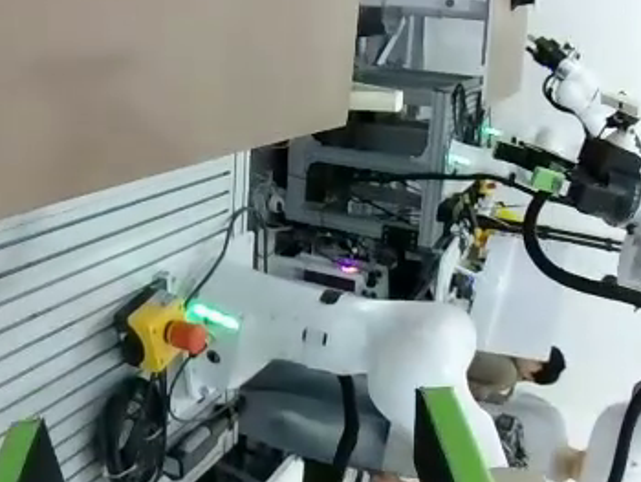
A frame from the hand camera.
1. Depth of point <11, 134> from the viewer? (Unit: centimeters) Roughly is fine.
42
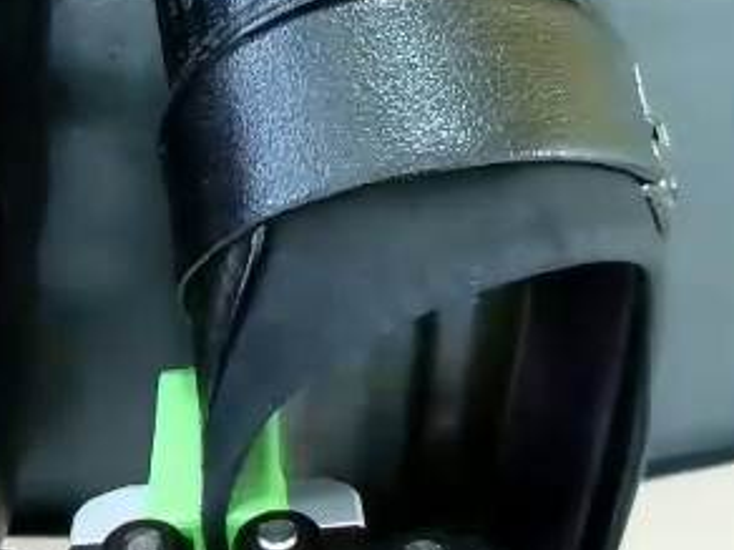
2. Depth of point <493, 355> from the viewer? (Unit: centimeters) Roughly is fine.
15
